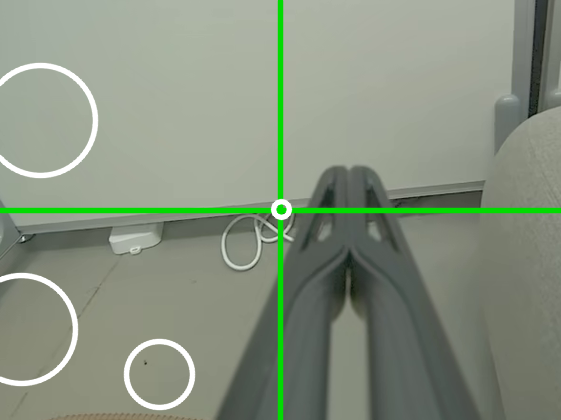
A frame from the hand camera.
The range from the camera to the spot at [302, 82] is 740 mm.
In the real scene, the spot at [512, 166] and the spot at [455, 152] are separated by 367 mm, point to point.
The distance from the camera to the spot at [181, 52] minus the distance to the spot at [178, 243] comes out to -250 mm.
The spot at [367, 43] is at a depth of 683 mm.
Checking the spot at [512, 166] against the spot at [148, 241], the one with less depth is the spot at [512, 166].
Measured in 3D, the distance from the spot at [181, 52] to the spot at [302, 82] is 194 mm.
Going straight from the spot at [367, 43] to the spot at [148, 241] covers 596 mm.
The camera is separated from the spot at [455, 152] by 776 mm.
